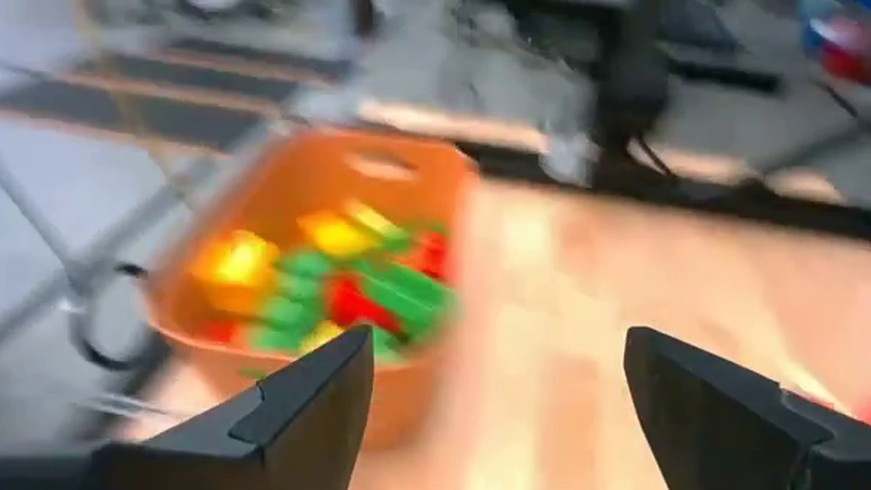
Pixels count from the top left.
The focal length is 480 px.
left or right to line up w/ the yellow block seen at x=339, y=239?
left
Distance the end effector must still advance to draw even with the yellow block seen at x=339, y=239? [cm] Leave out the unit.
35.2
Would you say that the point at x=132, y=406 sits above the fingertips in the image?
no
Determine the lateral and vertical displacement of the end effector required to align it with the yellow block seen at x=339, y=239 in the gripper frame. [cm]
left by 12.8, down by 7.4
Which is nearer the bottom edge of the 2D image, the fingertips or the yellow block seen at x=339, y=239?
the fingertips
